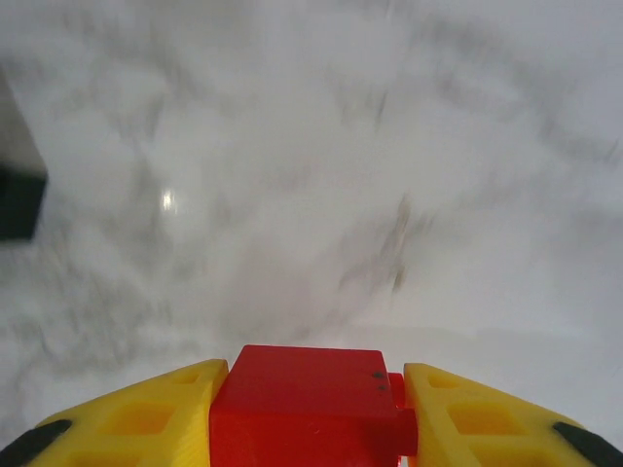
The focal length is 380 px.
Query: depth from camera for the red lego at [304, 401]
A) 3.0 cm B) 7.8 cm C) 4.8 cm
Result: B
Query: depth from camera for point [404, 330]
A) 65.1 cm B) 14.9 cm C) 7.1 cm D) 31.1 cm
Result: B
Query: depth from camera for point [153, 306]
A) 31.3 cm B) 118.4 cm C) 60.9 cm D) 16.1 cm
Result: D
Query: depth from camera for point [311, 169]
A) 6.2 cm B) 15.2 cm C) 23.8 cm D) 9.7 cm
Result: B
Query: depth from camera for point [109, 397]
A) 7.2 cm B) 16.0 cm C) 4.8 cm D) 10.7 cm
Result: A
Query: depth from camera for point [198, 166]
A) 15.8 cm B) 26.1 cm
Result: A
